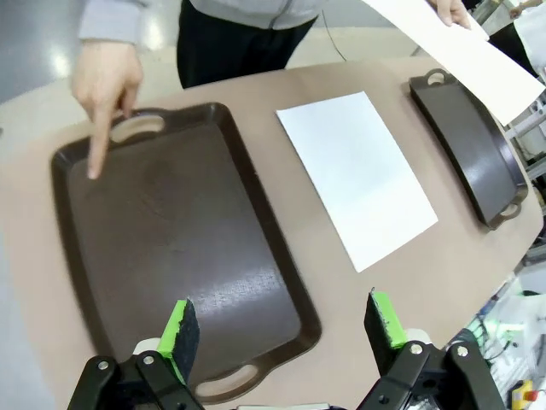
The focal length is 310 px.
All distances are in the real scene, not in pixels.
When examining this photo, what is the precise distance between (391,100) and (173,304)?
573 mm

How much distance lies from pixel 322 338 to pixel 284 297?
84mm

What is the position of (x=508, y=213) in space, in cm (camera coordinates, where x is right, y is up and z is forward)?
(56.4, -1.6, 58.4)

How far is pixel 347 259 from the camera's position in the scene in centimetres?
45.9

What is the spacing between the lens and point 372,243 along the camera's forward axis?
1.571ft

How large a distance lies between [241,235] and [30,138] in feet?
4.778

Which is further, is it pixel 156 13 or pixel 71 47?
pixel 156 13

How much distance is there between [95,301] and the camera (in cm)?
34.0

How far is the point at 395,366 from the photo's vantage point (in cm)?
8.0

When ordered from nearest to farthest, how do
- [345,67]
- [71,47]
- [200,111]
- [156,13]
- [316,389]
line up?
1. [316,389]
2. [200,111]
3. [345,67]
4. [71,47]
5. [156,13]

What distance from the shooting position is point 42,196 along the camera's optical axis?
36.5 centimetres

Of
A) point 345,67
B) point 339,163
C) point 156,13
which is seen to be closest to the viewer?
point 339,163

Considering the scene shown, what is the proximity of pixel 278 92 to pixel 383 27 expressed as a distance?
2.402 m

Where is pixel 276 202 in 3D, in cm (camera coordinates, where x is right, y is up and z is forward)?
(0.6, 0.8, 45.8)

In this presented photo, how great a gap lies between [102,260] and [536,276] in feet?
6.934

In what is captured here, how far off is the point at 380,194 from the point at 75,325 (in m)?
0.517

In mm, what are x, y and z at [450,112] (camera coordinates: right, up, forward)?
(438, 235, 650)

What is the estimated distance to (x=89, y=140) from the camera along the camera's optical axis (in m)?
0.392

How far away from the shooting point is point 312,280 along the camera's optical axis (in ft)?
1.423

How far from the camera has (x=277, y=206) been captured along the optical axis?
17.94 inches

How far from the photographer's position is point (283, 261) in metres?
0.415

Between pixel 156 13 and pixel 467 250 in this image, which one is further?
pixel 156 13

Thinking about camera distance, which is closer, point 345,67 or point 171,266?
point 171,266
